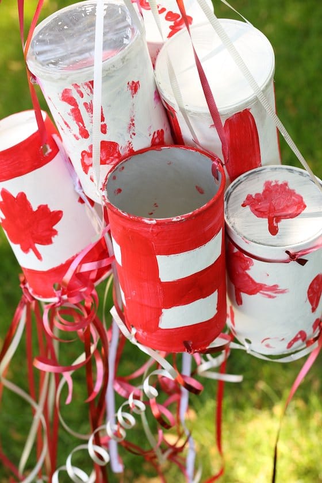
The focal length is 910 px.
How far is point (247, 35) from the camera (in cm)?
79.8
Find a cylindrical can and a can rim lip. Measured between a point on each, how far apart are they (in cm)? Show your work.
Cylindrical can: pixel (169, 246), depth ≈ 71.1 cm
Can rim lip: pixel (172, 218), depth ≈ 69.2 cm
Difference across the image ≈ 2.2 cm
Depth difference = 71.1 - 69.2 = 1.9 cm
Total distance = √(difference across the image² + depth difference²) = √(2.2² + 1.9²) = 2.9 cm
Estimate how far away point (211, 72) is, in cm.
78.0
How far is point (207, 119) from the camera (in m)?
0.741
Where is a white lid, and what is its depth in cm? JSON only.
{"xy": [215, 65], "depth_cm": 78.5}
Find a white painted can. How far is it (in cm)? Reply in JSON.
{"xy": [225, 94], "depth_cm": 75.1}
